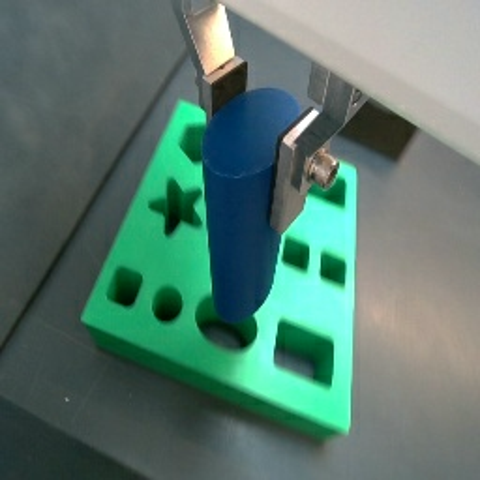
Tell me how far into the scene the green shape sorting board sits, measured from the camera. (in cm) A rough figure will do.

About 26 centimetres.

